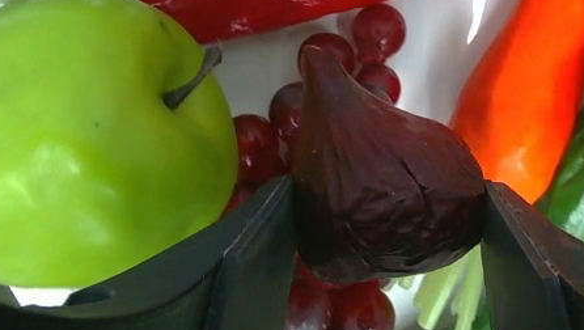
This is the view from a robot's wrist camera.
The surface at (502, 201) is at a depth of 4.6 in.
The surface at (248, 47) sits 8.5 in from the camera.
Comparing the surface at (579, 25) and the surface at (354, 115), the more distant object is the surface at (579, 25).
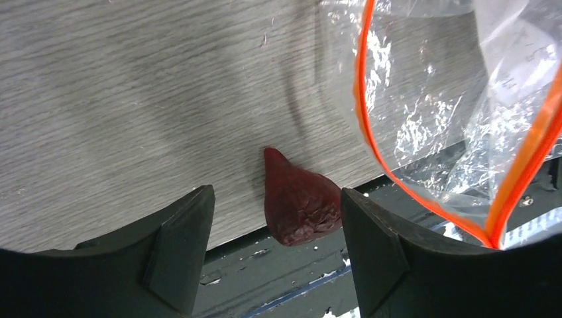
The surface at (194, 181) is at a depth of 7.0 in.
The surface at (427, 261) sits 2.6 in from the camera.
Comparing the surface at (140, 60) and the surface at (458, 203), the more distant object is the surface at (458, 203).
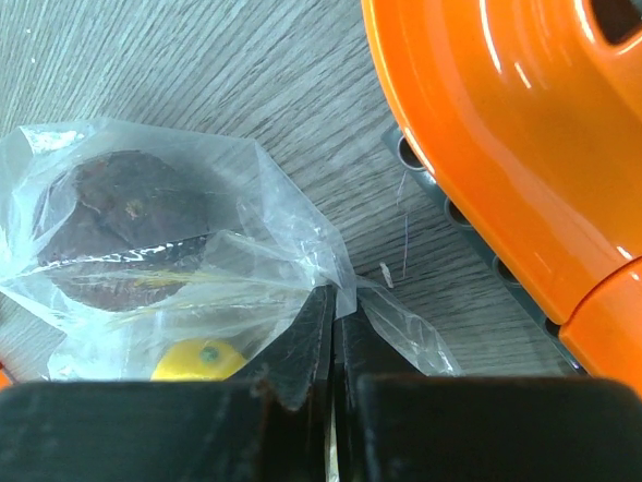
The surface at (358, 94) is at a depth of 4.5 in.
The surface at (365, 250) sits 5.4 in from the camera.
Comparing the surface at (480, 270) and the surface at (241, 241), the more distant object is the surface at (241, 241).
